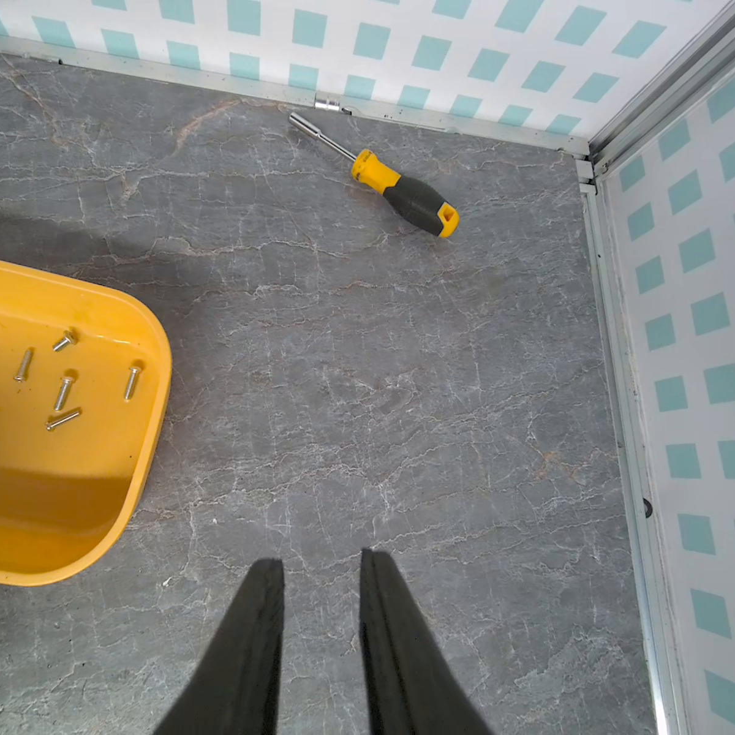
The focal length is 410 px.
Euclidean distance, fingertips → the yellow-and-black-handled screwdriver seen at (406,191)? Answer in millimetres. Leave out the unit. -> 352
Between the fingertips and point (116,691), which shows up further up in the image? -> the fingertips
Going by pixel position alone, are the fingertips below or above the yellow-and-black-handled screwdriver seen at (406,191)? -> below
